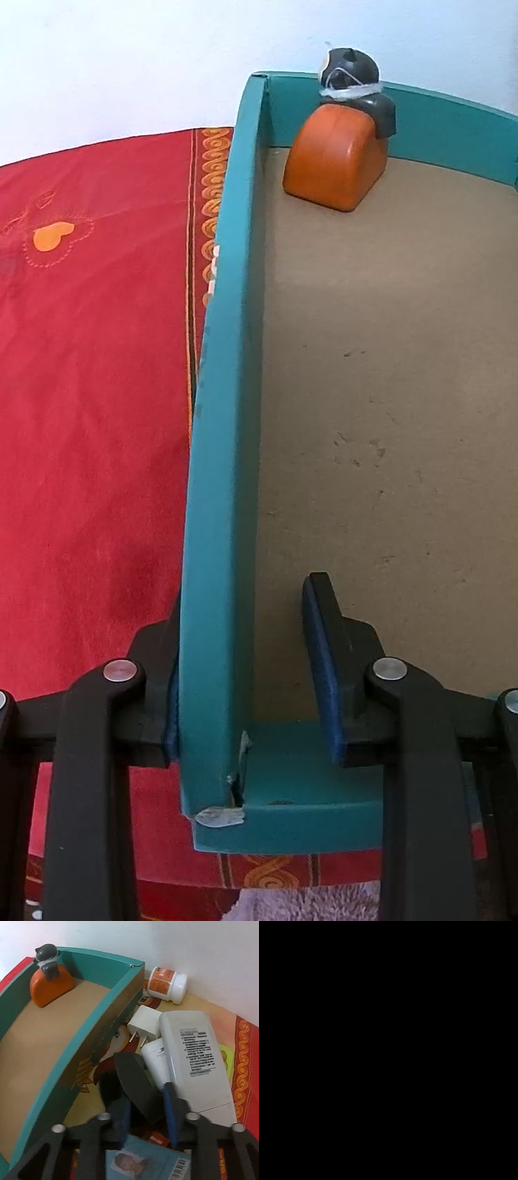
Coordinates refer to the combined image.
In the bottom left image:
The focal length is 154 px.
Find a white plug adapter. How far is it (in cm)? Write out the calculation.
Position in the image: (144, 1023)
Edges: (139, 1037), (156, 1009)
Size in the image = sqrt((156 - 139)**2 + (1037 - 1009)**2) = 33 px
Actual size ~ 3.5 cm
Depth = focal length * actual size / size in the image = 154 * 3.5 / 33 = 16.3 cm
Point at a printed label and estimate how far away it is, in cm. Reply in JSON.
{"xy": [196, 1059], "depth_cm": 12.6}
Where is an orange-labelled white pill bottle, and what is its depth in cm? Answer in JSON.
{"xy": [167, 984], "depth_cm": 16.8}
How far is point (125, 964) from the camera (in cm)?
15.5
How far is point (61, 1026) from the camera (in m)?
0.175
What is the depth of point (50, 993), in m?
0.182
